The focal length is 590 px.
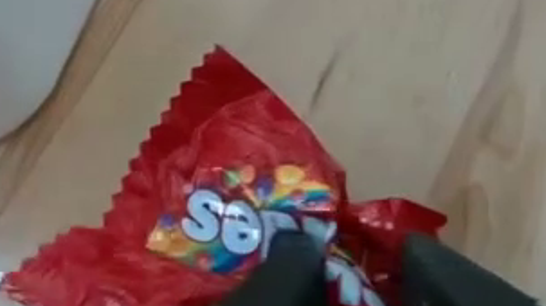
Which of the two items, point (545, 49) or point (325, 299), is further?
point (545, 49)

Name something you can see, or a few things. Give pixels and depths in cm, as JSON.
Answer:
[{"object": "red candy packet", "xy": [220, 231], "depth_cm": 10.9}]

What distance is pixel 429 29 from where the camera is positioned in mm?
149

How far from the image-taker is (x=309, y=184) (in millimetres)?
109

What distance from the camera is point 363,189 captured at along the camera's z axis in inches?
5.12

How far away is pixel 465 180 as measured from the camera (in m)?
0.13

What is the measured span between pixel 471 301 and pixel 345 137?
0.07 m

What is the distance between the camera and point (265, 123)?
119 millimetres

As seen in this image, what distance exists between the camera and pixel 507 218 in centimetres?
12.0

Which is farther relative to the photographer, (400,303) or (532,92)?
(532,92)

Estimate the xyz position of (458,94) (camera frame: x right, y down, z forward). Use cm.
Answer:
(4.4, -1.4, 13.7)

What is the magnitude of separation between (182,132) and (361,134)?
42 millimetres

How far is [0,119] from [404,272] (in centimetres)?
11.0

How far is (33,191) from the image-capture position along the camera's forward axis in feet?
0.49

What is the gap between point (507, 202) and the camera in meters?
0.12

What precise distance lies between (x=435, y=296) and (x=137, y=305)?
5.3cm

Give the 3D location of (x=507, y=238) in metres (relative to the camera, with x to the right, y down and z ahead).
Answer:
(0.048, 0.018, 0.117)

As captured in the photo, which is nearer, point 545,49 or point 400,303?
point 400,303
